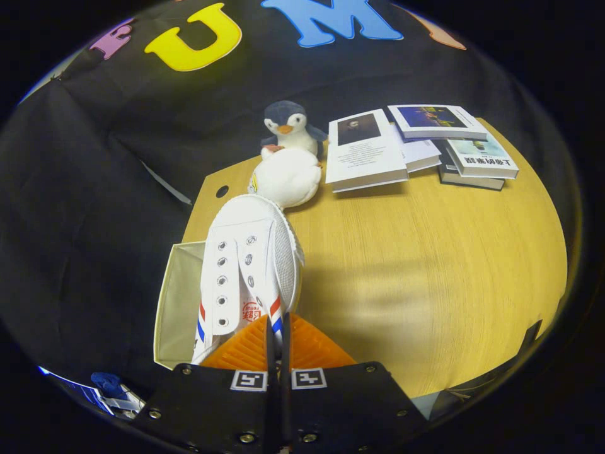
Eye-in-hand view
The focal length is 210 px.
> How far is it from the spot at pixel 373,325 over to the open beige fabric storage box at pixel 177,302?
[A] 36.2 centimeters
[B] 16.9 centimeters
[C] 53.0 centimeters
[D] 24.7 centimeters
A
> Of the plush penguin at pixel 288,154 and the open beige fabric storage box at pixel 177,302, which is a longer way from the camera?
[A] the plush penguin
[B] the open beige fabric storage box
A
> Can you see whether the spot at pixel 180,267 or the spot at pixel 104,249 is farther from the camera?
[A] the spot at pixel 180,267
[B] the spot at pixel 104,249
B
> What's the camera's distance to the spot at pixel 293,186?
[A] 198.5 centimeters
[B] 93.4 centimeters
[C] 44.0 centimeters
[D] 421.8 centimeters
C
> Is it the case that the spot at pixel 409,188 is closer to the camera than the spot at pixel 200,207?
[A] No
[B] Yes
B
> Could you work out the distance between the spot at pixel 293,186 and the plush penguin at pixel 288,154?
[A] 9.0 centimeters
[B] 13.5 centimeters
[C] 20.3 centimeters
A
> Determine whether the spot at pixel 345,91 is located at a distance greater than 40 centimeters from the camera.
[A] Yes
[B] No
A
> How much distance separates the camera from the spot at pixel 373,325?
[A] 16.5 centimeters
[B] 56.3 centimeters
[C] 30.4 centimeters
C
